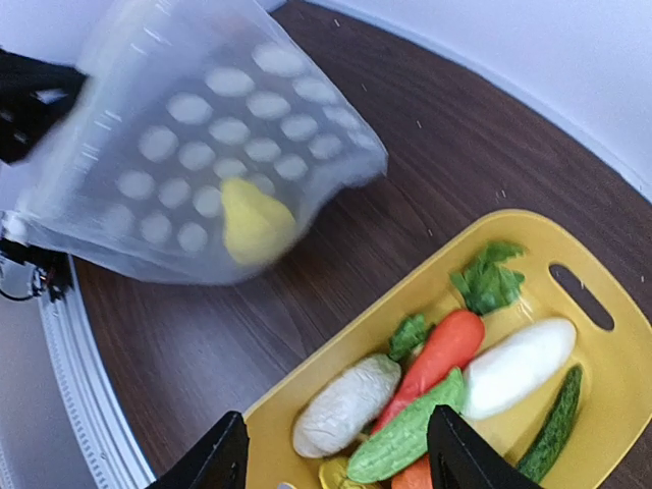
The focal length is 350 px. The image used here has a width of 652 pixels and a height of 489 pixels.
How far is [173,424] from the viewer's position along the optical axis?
0.359 m

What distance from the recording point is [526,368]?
24.0 cm

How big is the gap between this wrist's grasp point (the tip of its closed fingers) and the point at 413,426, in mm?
184

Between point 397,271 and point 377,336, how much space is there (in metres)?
0.096

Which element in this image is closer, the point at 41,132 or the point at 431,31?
the point at 41,132

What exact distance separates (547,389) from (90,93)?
43.9 centimetres

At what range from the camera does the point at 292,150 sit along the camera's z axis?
27.4 cm

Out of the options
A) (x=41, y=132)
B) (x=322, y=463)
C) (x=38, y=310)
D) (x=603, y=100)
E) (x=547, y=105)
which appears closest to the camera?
(x=41, y=132)

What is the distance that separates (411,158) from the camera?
41.0 centimetres

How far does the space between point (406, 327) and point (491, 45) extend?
1.328ft

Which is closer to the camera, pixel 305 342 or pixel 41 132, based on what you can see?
pixel 41 132

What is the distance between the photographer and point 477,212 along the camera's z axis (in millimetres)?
363

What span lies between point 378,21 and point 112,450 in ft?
2.692

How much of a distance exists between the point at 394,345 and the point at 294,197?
0.166 metres

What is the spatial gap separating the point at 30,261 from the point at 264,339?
503 millimetres

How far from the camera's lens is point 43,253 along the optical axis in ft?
1.611

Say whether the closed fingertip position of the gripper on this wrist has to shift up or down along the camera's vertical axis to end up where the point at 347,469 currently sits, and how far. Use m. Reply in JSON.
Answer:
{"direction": "down", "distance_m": 0.138}

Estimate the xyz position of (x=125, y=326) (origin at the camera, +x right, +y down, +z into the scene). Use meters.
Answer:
(-0.298, 0.122, 0.431)

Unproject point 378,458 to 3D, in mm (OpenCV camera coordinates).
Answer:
(38, 173, 238)

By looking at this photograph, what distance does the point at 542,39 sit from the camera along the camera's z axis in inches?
12.75

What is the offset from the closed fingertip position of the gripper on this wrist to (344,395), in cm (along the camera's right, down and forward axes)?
(1.0, 7.8, 18.6)

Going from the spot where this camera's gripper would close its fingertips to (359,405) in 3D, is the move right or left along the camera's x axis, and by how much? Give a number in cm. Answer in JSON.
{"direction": "right", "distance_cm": 2.2}

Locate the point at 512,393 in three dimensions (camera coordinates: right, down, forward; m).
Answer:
(0.150, 0.125, 0.239)

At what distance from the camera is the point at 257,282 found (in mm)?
402

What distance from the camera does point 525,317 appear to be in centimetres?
30.4

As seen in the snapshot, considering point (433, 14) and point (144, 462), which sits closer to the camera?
point (144, 462)

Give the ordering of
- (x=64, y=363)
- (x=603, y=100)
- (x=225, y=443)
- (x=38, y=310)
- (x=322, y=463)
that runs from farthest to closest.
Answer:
(x=38, y=310) > (x=64, y=363) > (x=603, y=100) > (x=322, y=463) > (x=225, y=443)
